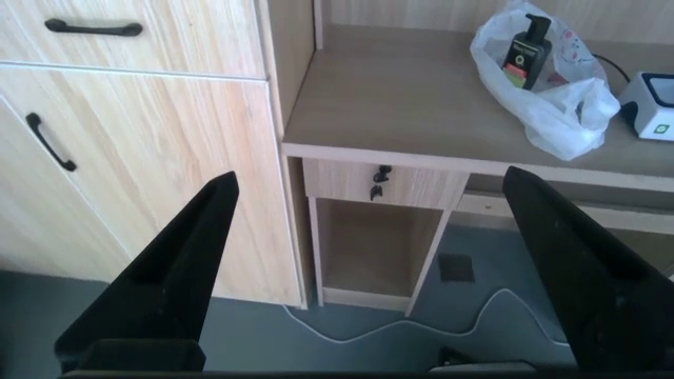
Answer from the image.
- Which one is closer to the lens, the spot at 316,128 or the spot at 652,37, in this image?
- Pretty sure it's the spot at 316,128.
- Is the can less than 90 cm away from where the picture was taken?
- I don't see a can.
